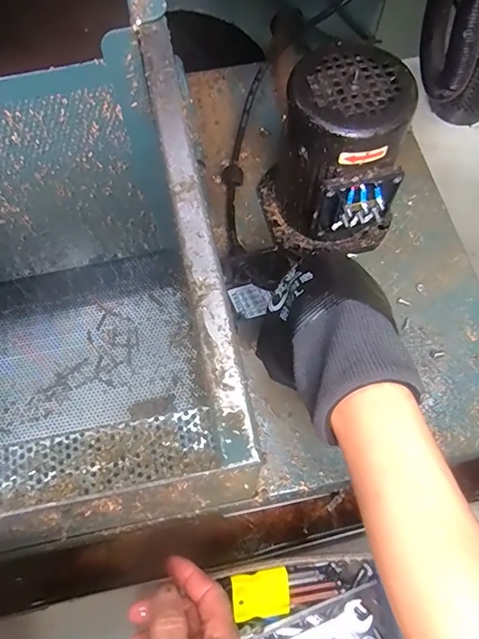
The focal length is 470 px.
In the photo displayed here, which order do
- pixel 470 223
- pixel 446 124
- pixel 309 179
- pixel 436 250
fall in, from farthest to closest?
pixel 446 124 → pixel 470 223 → pixel 436 250 → pixel 309 179

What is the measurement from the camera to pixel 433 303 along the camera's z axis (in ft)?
1.498

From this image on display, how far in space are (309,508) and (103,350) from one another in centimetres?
33.9

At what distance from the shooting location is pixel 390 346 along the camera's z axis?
27.7 centimetres

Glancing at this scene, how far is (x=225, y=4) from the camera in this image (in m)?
0.528

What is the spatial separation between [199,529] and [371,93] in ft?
1.698

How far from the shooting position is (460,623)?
21.8 cm

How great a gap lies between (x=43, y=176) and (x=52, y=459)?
0.724 ft

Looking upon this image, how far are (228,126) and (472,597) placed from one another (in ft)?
1.644

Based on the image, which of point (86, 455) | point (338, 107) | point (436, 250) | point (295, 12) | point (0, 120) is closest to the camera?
point (86, 455)

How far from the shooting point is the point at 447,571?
0.745 feet

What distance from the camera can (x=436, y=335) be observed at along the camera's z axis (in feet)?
1.461

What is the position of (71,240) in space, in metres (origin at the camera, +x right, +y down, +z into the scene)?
(-0.146, -0.069, 0.412)

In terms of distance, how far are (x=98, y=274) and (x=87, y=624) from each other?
42.3cm

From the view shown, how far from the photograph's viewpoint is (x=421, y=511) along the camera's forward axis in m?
0.241

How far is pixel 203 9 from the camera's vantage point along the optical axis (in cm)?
53.4

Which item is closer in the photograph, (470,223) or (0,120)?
(0,120)

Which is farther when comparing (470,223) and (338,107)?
(470,223)

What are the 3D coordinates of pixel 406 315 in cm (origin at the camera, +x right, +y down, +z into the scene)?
(15.8, -0.4, 45.1)

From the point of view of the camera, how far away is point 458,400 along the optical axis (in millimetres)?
421

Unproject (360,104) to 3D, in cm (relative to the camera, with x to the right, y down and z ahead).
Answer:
(9.1, -16.1, 36.0)

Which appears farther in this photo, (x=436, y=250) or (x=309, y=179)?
(x=436, y=250)

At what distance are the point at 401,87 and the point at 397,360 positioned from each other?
222 mm
